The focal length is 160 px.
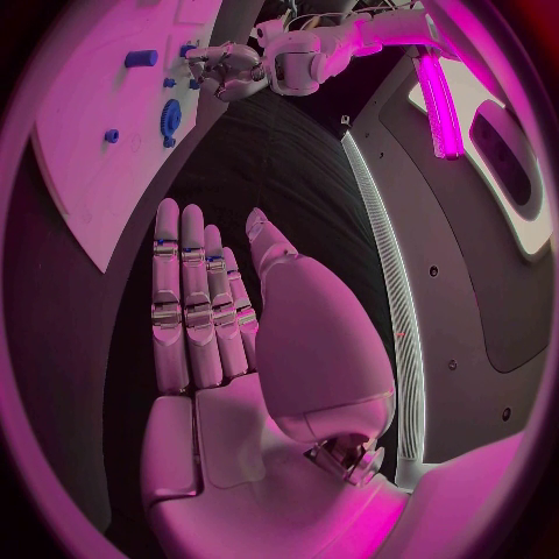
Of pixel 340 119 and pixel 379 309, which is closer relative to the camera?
pixel 379 309

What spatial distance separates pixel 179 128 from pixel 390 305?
166.4cm

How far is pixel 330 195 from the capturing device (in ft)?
4.44

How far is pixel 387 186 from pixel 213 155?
1870 mm

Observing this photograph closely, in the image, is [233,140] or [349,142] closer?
[233,140]

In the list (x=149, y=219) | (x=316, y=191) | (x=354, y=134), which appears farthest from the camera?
(x=354, y=134)

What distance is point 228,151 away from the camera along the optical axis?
932 millimetres

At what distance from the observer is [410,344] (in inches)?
38.11

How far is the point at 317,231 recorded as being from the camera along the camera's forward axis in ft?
3.50

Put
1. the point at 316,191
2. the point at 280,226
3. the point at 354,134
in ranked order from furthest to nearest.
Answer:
the point at 354,134 → the point at 316,191 → the point at 280,226

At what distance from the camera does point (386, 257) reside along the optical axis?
1.35 m

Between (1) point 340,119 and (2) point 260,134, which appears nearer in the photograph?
(2) point 260,134

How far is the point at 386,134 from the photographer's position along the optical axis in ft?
5.12

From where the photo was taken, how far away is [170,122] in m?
0.20

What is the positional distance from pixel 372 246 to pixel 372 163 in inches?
45.20

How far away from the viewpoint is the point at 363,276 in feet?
3.85

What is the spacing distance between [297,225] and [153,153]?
2.862ft

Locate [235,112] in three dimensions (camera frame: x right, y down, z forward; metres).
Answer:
(-0.371, -1.293, 1.175)

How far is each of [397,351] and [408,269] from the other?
23.28 inches

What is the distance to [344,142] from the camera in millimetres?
2418

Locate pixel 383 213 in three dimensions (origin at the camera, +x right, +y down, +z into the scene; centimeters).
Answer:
(123.3, -59.2, 147.0)

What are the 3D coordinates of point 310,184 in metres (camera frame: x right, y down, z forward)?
(0.310, -0.651, 1.245)

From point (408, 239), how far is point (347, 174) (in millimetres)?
1113
